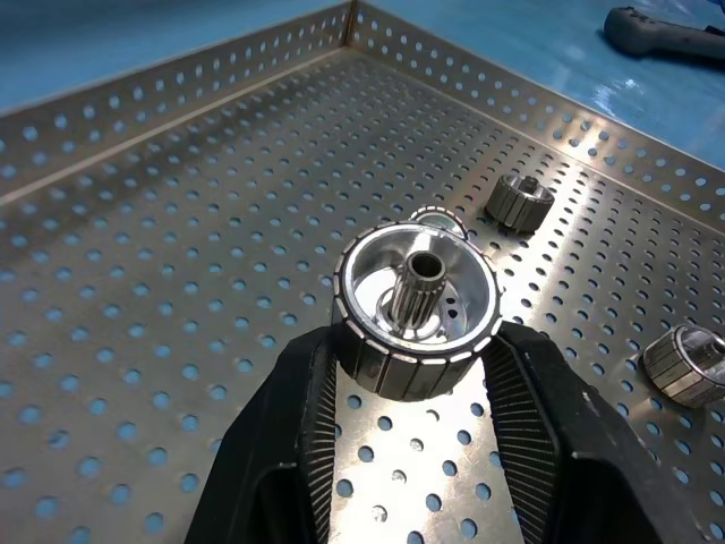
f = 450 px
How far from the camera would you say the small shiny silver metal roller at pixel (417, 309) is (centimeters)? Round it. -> It's about 9 centimeters away.
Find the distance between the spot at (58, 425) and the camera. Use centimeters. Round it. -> About 17 centimeters.
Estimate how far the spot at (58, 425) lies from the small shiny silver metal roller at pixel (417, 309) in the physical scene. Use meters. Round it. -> approx 0.16 meters
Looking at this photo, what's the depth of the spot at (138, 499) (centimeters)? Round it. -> I'd estimate 16 centimeters.
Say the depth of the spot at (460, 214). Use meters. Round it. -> Its depth is about 0.30 meters.
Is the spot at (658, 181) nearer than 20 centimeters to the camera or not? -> no
